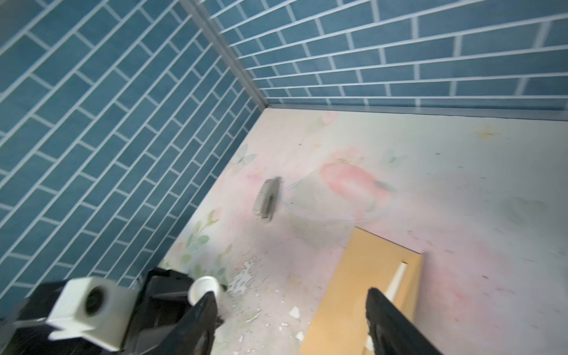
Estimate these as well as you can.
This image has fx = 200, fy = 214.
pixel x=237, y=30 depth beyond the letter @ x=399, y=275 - 0.273 meters
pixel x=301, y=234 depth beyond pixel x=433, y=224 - 0.112 meters
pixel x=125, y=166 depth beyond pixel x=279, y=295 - 0.175 meters
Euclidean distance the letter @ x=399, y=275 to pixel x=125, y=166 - 0.716 meters
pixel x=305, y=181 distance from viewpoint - 0.507 meters
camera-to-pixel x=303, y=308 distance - 0.365 meters
